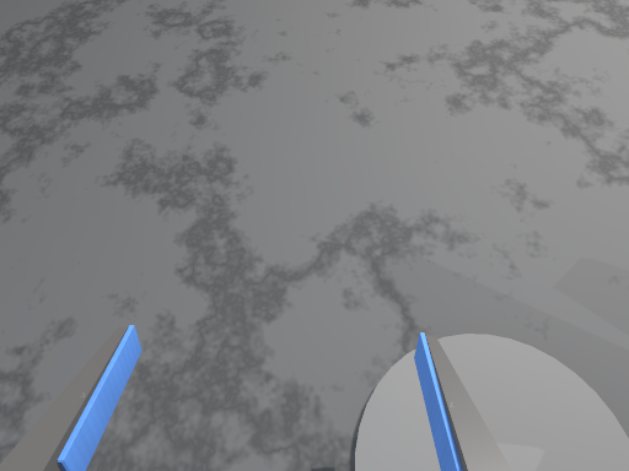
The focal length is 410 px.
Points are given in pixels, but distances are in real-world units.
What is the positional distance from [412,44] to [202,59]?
5.42 inches

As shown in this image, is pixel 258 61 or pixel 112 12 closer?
pixel 258 61

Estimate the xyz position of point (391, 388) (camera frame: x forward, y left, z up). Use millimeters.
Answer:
(163, -31, -61)

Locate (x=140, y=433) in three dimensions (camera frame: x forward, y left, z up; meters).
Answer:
(0.167, 0.071, -0.081)

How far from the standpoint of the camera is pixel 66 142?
247 mm

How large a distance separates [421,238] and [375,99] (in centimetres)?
9.5

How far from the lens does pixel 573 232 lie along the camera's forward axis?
19.2cm

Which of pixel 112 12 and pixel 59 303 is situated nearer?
pixel 59 303

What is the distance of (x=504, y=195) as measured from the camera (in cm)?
20.5

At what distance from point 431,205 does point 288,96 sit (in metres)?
0.112

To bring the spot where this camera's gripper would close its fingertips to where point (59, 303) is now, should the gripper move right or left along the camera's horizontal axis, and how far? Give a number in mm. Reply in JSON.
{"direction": "left", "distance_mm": 112}

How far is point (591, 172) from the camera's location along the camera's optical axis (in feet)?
0.678

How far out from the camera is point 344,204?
0.210 m

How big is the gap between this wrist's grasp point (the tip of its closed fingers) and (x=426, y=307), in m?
0.086

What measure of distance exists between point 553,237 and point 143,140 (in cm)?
22.7

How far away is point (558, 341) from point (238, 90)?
0.218 m

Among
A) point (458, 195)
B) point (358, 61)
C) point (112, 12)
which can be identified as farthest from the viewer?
point (112, 12)

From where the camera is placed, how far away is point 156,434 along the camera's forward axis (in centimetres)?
16.6

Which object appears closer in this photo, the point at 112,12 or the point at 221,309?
the point at 221,309

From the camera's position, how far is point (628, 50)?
24.4cm

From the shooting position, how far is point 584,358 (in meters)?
0.166

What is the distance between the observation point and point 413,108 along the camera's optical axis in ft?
0.776

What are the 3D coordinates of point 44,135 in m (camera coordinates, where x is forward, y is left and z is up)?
(0.251, 0.166, 0.061)

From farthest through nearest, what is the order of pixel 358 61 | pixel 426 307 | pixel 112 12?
1. pixel 112 12
2. pixel 358 61
3. pixel 426 307

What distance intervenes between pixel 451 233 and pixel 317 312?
75mm

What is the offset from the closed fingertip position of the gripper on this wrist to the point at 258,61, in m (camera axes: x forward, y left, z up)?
(0.146, 0.026, 0.144)
